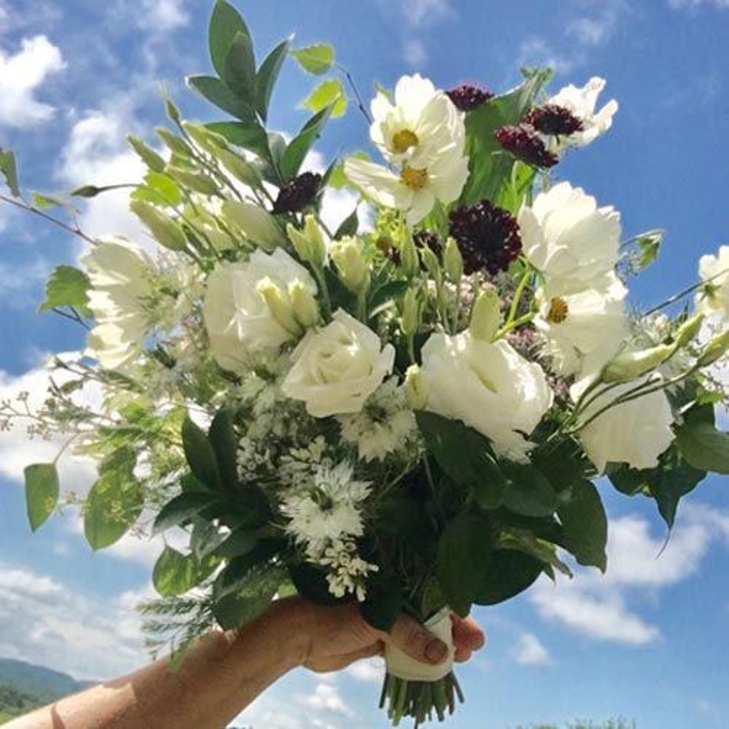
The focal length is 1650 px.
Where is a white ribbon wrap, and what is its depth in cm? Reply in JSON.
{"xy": [416, 667], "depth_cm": 105.6}
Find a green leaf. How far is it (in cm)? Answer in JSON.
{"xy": [462, 560], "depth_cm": 94.0}
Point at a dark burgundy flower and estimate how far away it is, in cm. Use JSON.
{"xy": [486, 236], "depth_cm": 94.6}
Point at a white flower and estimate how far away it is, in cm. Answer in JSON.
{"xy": [486, 390], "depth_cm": 90.1}
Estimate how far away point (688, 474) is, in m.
1.010
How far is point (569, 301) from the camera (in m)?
0.967
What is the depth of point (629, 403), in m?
0.943
